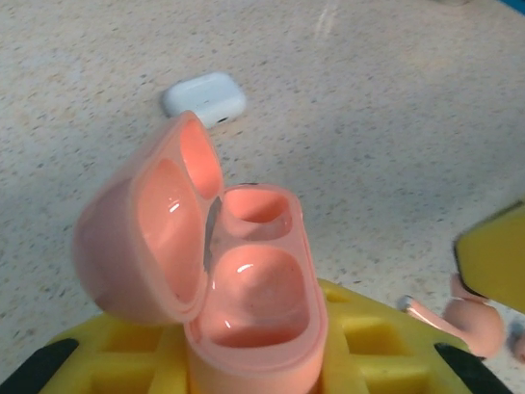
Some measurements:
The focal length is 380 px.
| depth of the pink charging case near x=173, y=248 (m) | 0.061 |
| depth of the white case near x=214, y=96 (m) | 0.278 |
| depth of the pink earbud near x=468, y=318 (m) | 0.098 |
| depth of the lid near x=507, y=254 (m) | 0.091 |
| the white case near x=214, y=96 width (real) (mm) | 58 |
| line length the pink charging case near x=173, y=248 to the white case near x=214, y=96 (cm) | 22.6 |
